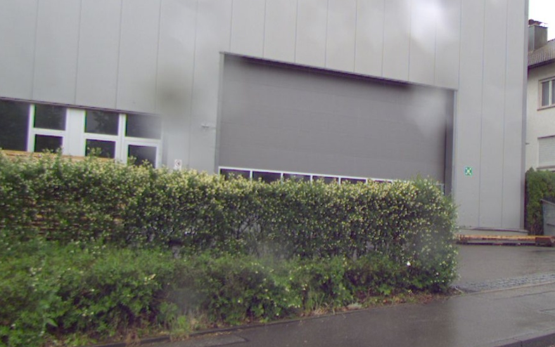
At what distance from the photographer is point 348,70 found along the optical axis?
19.4 m

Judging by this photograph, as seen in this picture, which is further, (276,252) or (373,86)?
(373,86)

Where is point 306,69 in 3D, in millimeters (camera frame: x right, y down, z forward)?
(923, -3060, 19321)

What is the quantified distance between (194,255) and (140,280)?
1.95m

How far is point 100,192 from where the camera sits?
7502 millimetres

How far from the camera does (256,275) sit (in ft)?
22.9

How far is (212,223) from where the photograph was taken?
26.2 feet

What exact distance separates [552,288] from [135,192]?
21.0 ft

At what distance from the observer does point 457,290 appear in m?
8.99

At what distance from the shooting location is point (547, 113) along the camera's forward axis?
29.1 metres

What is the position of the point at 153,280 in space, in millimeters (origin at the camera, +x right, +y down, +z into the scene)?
(-1263, 1059, 6597)

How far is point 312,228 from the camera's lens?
829cm

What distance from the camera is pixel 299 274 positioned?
24.6ft

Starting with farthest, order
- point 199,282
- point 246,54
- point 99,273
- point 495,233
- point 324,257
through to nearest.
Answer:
1. point 495,233
2. point 246,54
3. point 324,257
4. point 199,282
5. point 99,273

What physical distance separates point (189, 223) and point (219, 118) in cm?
1022

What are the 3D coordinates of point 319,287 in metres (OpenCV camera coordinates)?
(0.54, 1.37, 7.83)

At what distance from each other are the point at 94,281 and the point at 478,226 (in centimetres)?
1677

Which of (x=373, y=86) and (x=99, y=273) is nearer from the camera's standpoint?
(x=99, y=273)

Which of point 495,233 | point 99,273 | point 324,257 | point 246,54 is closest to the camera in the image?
point 99,273

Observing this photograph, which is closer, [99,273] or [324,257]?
[99,273]

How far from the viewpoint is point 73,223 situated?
25.6 ft

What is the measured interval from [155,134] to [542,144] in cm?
2002

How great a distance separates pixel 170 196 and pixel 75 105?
9927 mm
